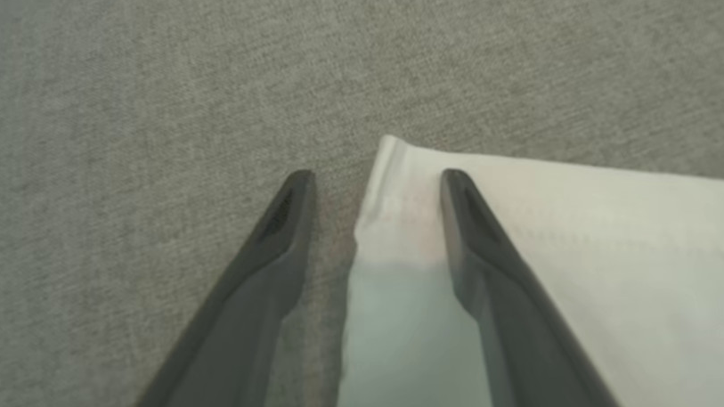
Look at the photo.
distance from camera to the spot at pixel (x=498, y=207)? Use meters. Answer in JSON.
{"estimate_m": 0.102}
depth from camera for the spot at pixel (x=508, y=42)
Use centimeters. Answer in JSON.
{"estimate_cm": 11.2}
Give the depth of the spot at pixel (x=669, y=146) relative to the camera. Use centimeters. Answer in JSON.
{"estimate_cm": 9.9}
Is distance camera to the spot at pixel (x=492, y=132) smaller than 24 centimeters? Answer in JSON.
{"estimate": true}
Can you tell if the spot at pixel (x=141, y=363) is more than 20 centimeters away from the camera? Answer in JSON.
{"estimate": false}
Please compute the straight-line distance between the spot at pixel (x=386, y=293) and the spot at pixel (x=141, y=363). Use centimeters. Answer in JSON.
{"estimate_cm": 5.9}
